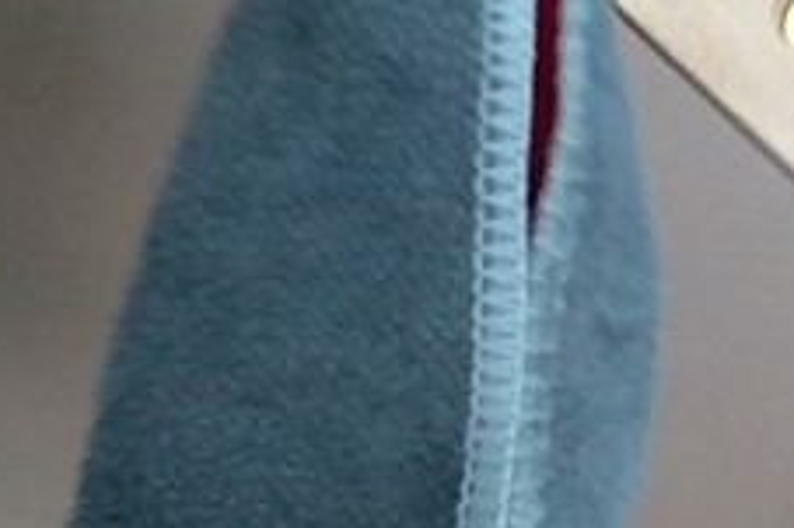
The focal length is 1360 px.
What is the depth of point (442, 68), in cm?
14.8
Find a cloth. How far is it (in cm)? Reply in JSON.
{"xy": [365, 470], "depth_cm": 15.3}
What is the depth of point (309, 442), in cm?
15.7
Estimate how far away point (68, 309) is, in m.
0.482
